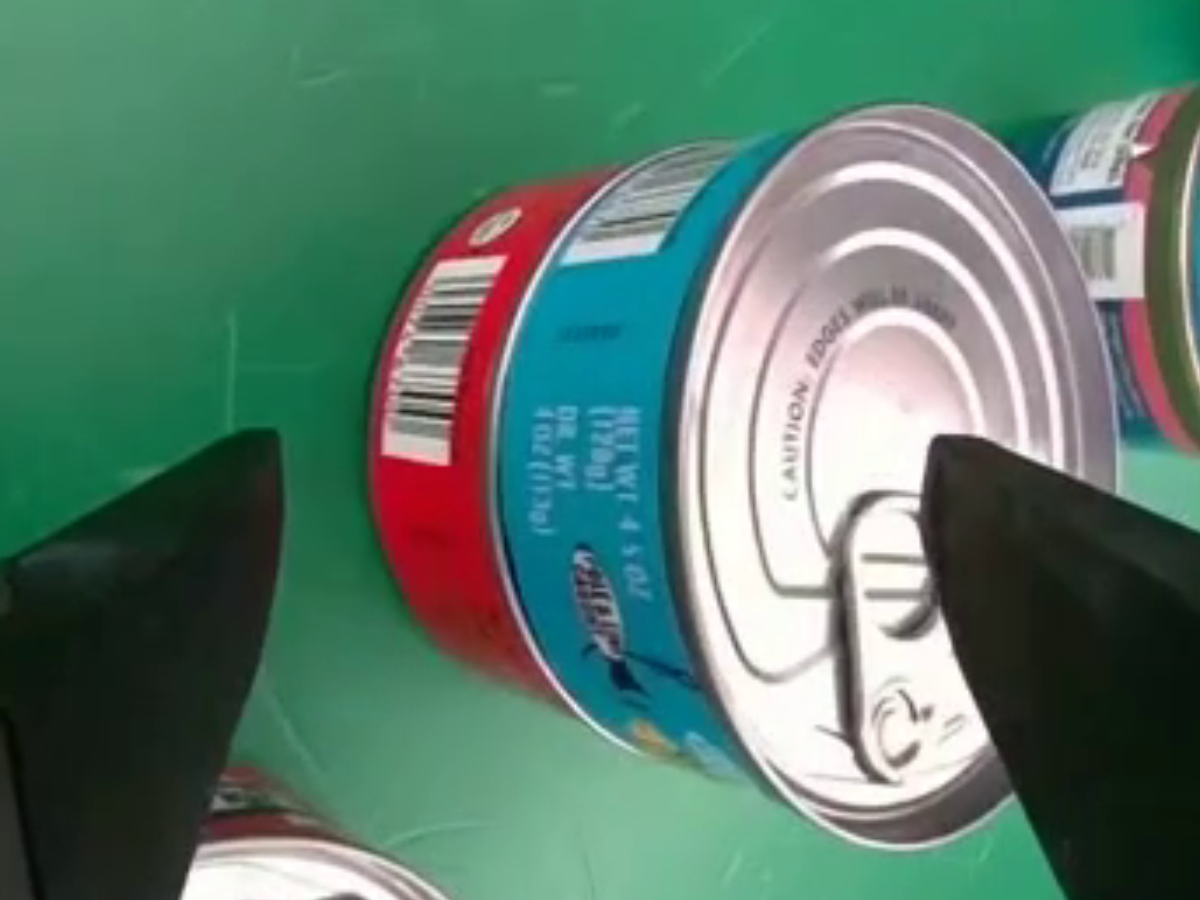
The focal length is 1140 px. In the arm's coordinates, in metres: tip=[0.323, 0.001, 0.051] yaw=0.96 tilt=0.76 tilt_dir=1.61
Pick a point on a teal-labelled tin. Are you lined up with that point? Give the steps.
Teal-labelled tin: pixel (816, 478)
Where the gripper would land if lowered vertically: (295, 462)
Offset right in the image ≈ 0.032 m
Offset up in the image ≈ 0.000 m
Image right, in the arm's axes = (cos(yaw), sin(yaw)) = (cos(0.96), sin(0.96)) = (0.574, 0.819)
Image up, in the arm's axes = (-sin(yaw), cos(yaw)) = (-0.819, 0.574)
Move = offset right × image right + offset up × image up = 0.032 × (0.574, 0.819) + 0.000 × (-0.819, 0.574) = (0.018, 0.026) m
Target = tip + move = (0.323, 0.001) + (0.018, 0.026) = (0.341, 0.027) m
Distance to move = √(0.018² + 0.026²) = 0.032 m
Lined up (within 0.02 m)? 0.032 ≥ 0.02, so no
